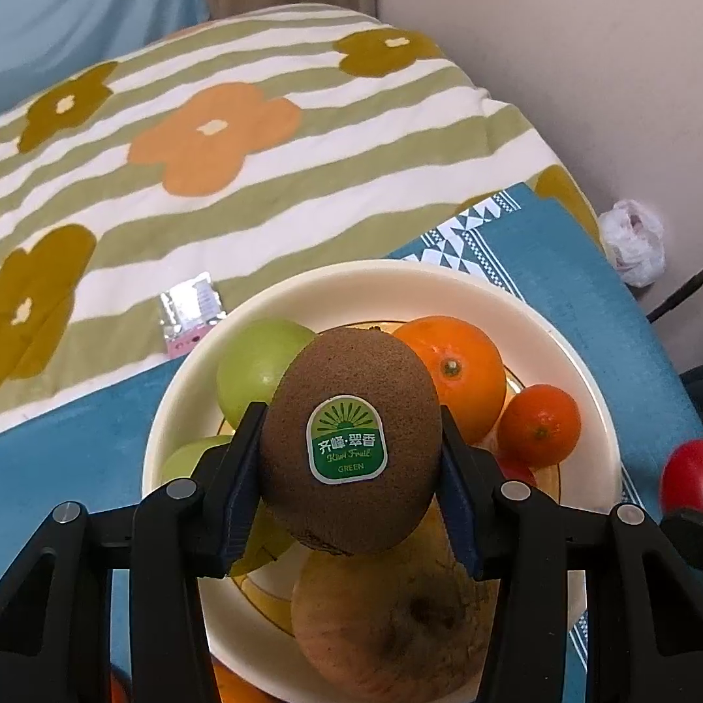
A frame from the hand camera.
**For the brown kiwi, is its width over 9 cm?**
Nope

**Is the cream bowl nearer to the camera than the flowered striped blanket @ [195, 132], or the other way round?**
The cream bowl is closer to the camera.

**So which is further, the large brownish pear or the tangerine?**
I think the tangerine.

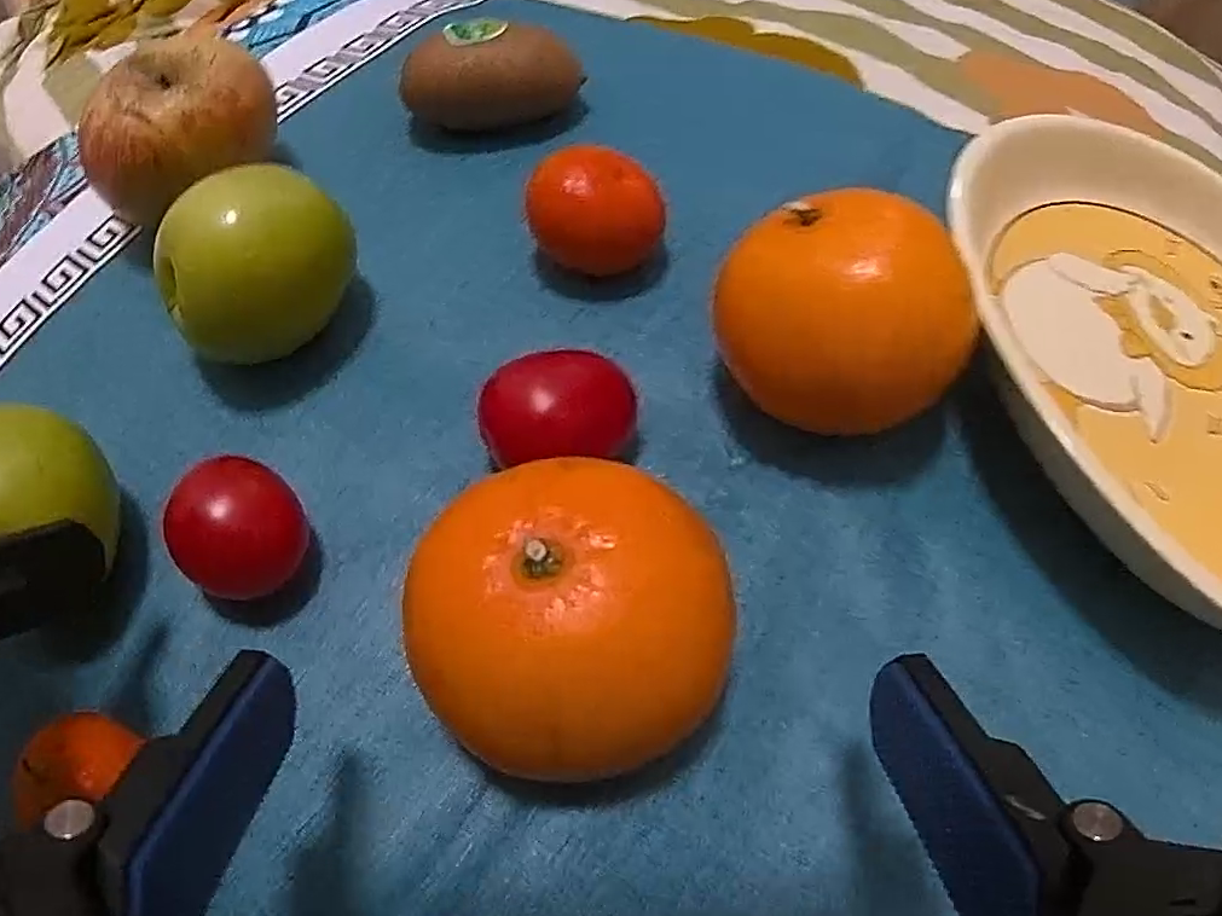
**For the small mandarin, is its width over 7 cm?**
Nope

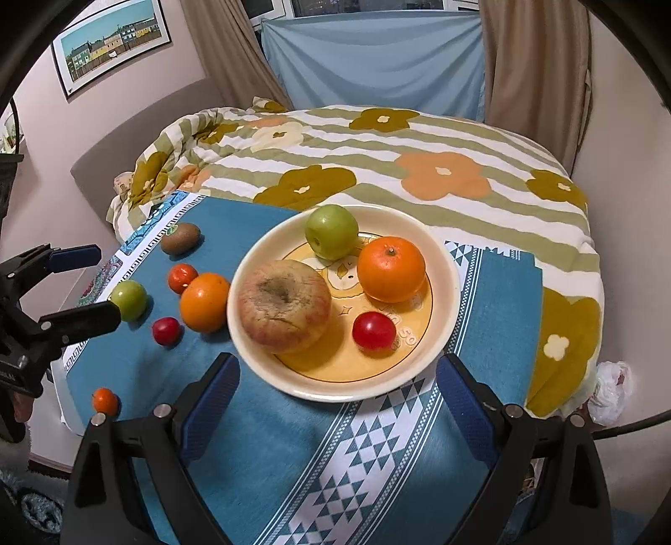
**For the shiny red tomato, is its width over 8 cm?**
Nope

